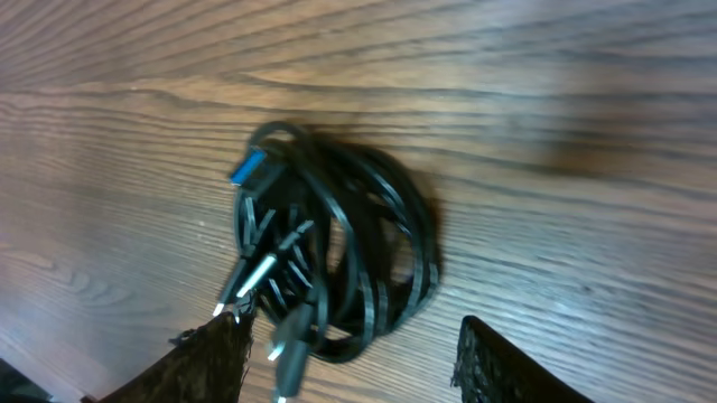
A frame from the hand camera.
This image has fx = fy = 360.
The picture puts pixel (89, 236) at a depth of 0.302 meters.
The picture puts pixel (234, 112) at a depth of 0.178 meters.
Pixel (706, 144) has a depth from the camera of 0.099 meters.
